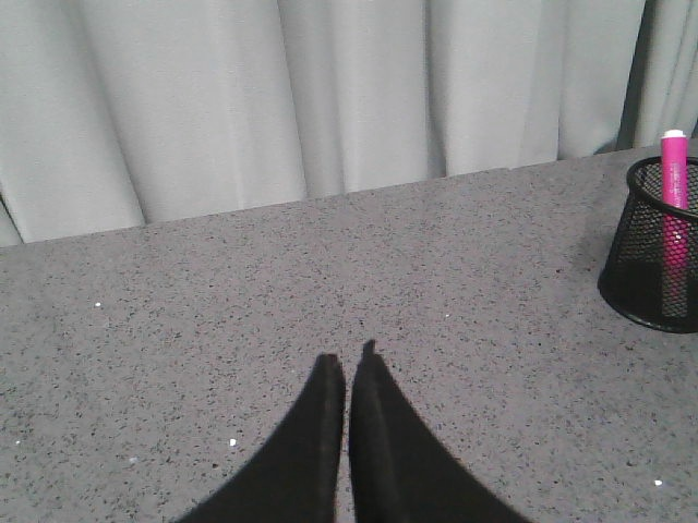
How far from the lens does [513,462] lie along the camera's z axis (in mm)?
302

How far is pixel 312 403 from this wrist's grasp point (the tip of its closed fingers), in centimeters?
2.9

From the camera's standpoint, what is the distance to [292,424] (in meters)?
0.082

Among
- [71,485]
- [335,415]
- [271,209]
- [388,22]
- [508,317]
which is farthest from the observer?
[271,209]

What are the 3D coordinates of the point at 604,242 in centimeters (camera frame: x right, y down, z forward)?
(22.0, 0.2, 46.8)

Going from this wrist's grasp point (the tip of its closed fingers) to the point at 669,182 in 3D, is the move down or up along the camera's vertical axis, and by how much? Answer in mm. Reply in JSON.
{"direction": "up", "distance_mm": 72}

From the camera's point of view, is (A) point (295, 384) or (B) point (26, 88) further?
(B) point (26, 88)

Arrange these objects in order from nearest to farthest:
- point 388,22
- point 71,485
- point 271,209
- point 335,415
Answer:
point 335,415
point 71,485
point 388,22
point 271,209

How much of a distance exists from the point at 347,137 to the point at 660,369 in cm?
32.4

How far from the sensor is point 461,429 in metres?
0.320

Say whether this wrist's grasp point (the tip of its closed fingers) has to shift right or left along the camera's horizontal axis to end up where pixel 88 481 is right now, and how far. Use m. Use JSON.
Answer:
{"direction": "left", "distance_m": 0.144}

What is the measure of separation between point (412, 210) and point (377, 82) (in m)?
0.124

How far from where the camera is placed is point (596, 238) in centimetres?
47.4

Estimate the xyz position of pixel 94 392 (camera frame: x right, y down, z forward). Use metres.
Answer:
(-0.164, 0.099, 0.350)

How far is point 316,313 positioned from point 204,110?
0.214m

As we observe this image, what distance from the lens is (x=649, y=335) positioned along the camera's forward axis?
37.7 cm

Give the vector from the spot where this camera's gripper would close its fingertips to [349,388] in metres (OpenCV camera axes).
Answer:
(0.000, 0.052, 0.190)

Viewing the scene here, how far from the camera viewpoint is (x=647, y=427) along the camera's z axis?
31.8cm

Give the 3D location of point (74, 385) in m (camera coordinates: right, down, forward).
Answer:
(-0.180, 0.095, 0.355)

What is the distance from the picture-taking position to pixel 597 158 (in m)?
0.596

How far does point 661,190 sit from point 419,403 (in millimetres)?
226

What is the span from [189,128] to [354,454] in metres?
0.440

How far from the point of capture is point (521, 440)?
31.3 cm

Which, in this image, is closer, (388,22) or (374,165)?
(388,22)

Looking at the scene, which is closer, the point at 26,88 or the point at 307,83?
the point at 26,88

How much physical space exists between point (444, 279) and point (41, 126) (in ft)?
1.140

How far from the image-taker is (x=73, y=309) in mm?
414
